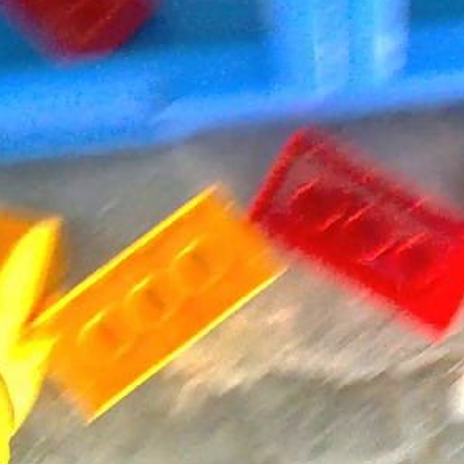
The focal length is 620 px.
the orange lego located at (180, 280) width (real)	3.2 cm
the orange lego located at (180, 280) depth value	17.2 cm
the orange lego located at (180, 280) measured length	6.8 cm
